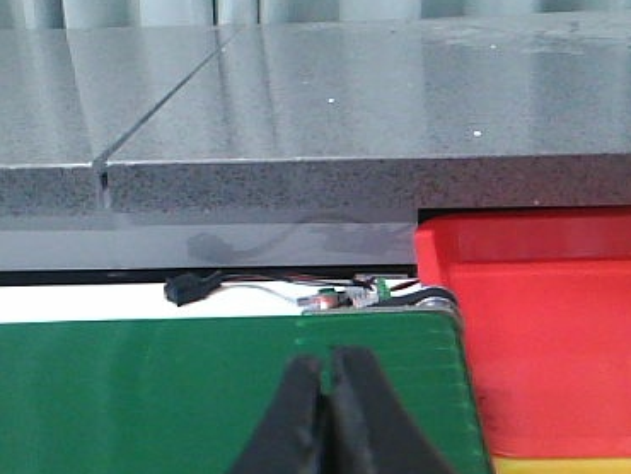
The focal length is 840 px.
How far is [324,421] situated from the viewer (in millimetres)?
94

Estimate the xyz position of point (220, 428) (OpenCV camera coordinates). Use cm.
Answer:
(-3.8, 7.7, 34.3)

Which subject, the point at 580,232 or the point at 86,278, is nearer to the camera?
the point at 580,232

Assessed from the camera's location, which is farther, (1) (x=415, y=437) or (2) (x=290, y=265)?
(2) (x=290, y=265)

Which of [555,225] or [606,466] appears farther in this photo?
[555,225]

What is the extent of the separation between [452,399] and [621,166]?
27.5 centimetres

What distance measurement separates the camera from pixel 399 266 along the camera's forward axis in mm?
622

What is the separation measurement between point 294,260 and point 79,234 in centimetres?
16.0

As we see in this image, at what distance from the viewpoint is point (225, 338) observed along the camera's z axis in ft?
1.33

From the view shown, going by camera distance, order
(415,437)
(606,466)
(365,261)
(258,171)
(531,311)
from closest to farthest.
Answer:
(415,437)
(606,466)
(531,311)
(258,171)
(365,261)

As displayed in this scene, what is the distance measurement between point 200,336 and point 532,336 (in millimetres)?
215

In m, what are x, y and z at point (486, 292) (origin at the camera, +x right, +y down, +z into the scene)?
(0.115, 0.037, 0.567)

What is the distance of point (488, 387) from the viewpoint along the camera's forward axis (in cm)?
46.9

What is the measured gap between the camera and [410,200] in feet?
1.90

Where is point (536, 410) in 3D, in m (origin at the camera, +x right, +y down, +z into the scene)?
(0.116, 0.091, 0.449)

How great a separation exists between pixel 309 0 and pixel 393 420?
1.13 meters

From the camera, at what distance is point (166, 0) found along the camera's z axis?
1.15m

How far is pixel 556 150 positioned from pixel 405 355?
243mm

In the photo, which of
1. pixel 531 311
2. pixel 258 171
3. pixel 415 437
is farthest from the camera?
pixel 258 171

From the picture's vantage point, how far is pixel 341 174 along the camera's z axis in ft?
1.89

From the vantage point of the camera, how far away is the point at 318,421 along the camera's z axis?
0.09m

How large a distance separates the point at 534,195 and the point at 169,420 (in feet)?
1.05

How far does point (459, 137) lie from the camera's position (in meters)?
0.60
